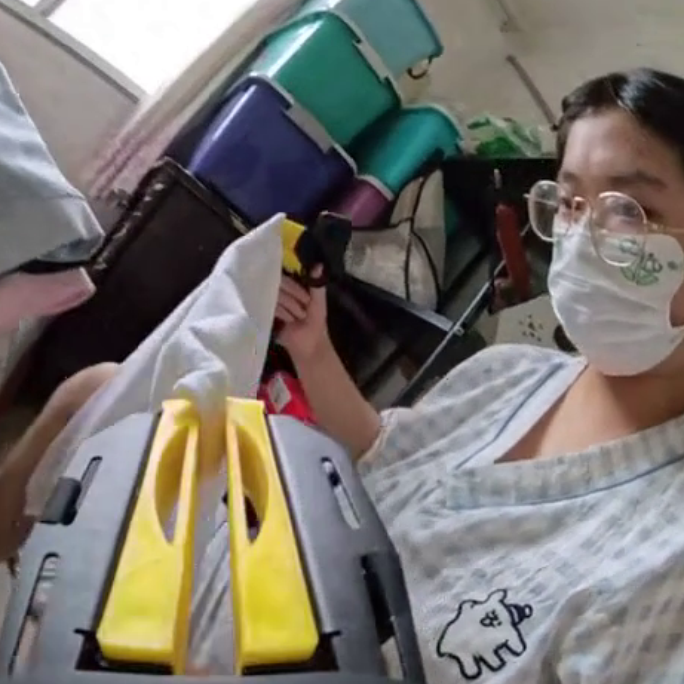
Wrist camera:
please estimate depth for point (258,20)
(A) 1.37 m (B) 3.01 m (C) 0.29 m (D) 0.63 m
A
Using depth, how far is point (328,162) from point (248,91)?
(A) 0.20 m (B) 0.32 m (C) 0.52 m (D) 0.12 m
B
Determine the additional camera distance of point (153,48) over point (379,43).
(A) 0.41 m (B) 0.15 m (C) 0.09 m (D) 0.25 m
D
